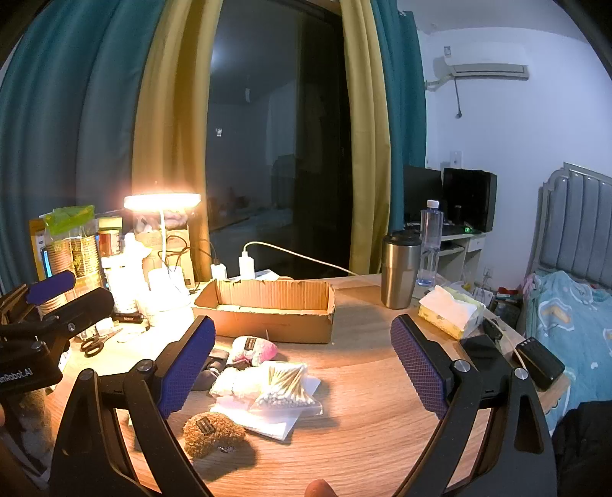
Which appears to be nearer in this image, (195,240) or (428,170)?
(195,240)

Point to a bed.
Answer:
[574,306]

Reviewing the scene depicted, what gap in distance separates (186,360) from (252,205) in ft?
3.182

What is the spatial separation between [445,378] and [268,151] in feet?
3.596

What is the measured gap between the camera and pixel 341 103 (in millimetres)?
1107

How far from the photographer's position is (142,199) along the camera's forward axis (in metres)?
0.338

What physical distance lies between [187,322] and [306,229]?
80.7 cm

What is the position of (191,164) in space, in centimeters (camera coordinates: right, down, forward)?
(-32.8, -25.2, 60.8)

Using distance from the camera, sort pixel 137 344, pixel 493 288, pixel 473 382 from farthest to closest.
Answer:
pixel 493 288 → pixel 137 344 → pixel 473 382

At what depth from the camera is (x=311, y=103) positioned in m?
1.079

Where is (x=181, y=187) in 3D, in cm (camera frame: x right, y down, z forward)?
(-37.8, -19.7, 65.2)

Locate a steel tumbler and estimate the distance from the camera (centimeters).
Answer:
(398,272), 46.3 centimeters

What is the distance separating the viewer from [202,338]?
9.4 cm

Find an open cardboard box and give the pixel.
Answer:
(268, 312)

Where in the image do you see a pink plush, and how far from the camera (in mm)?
[254, 348], 346 mm

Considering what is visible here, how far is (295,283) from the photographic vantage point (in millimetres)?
491

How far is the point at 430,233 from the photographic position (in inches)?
21.32

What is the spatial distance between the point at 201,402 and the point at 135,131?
2.446ft

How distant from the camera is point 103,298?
0.104 metres

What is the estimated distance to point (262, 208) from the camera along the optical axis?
40.68 inches

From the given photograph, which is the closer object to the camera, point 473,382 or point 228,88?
point 473,382

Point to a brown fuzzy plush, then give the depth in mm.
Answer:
[210,430], 191 mm
